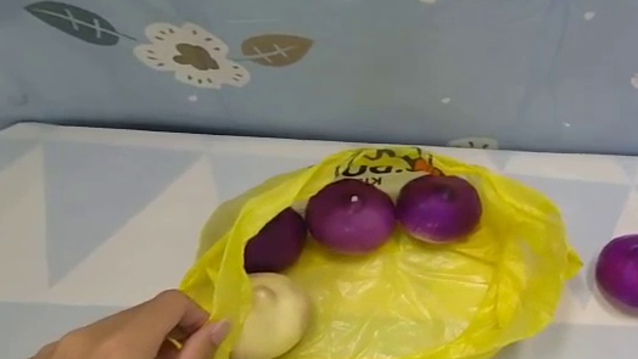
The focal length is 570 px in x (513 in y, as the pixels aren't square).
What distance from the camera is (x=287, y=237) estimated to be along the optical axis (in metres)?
0.53

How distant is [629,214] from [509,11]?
0.896ft

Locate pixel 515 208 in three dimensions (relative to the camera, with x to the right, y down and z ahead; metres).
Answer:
(0.159, 0.028, 0.460)

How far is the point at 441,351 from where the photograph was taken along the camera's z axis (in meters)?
0.47

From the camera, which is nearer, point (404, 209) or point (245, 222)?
point (245, 222)

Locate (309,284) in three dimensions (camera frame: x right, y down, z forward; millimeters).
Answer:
(-7, 102, 531)

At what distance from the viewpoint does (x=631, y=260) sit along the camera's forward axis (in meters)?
0.46

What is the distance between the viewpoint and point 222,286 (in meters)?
0.41

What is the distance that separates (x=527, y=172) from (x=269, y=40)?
291 millimetres

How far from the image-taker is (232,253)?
0.42 m

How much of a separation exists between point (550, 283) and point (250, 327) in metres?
0.23

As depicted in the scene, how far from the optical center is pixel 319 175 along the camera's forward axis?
0.45 m

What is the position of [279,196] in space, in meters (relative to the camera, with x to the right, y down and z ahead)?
(-0.025, 0.013, 0.427)

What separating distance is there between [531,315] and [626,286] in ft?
0.37

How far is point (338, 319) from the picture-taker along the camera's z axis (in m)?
0.51

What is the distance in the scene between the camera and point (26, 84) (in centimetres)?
66.2

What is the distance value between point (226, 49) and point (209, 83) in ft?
0.21

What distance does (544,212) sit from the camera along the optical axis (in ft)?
1.46

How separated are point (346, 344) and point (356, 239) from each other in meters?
0.10
